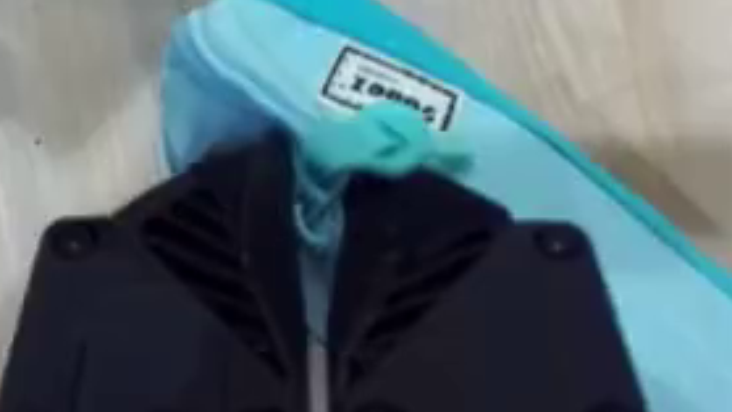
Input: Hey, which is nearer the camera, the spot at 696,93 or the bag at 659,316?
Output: The bag at 659,316, it seems.
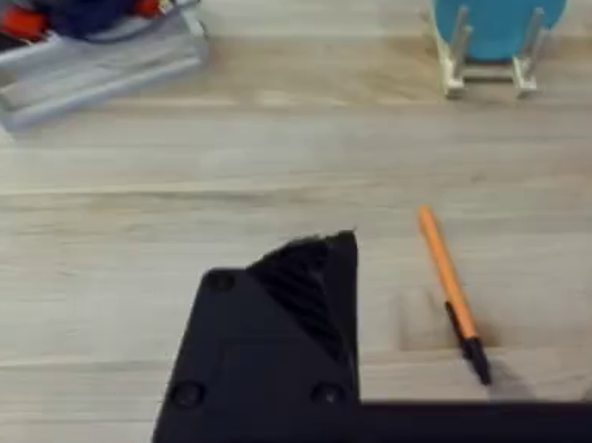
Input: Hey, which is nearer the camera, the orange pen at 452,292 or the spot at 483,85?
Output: The orange pen at 452,292, it seems.
